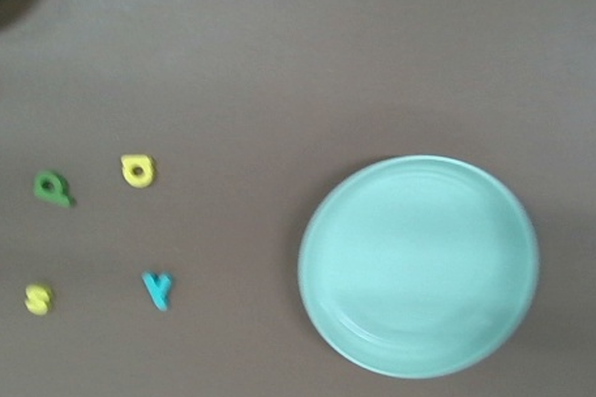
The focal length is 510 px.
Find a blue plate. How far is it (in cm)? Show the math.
Location: (417, 263)
Opposite edges: (299, 267), (537, 267)
Span in the image = 537 - 299 = 238 px
Real span: about 20.1 cm
Depth = focal length * real span / span in the image = 510 * 20.1 / 238 = 43.1 cm
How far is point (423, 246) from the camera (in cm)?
44.2
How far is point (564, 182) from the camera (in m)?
0.43
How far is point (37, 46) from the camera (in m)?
0.41
